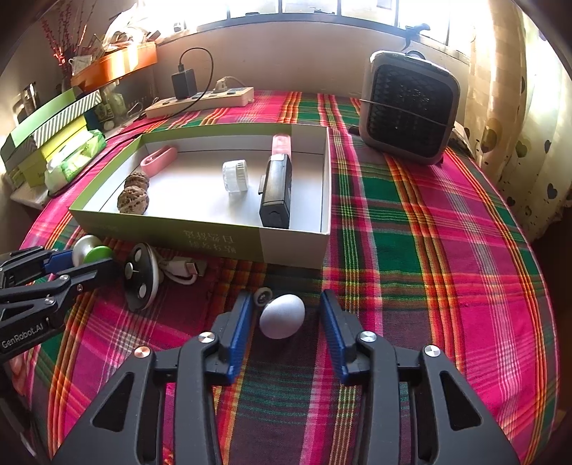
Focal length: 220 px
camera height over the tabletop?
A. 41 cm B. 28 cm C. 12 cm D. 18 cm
C
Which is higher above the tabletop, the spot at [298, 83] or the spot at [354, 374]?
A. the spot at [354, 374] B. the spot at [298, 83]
A
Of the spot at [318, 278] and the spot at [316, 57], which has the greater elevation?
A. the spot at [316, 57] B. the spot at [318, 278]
A
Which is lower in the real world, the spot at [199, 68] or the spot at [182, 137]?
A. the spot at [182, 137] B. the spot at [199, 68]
A
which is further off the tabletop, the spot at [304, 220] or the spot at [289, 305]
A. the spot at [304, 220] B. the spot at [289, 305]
B
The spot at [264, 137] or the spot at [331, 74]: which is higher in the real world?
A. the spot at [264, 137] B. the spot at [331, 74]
B
